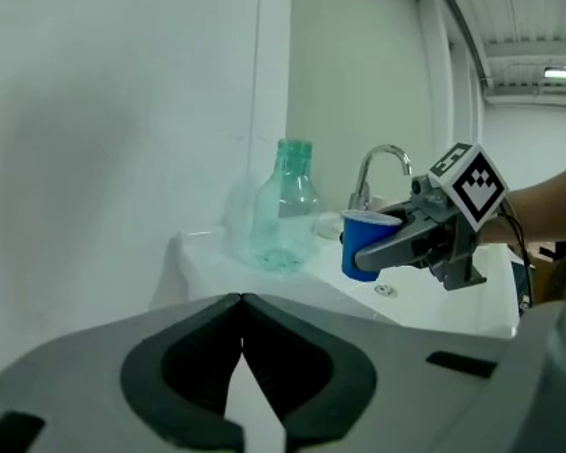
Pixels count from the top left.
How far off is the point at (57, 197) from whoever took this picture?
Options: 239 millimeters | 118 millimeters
239 millimeters
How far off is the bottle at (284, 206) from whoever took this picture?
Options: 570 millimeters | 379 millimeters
379 millimeters
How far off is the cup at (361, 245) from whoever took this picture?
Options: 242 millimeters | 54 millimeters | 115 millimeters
242 millimeters
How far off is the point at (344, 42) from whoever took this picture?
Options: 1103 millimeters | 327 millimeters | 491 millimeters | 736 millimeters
736 millimeters
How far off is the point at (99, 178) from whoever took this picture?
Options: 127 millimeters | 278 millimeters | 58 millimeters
278 millimeters
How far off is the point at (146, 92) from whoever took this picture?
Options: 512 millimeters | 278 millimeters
278 millimeters
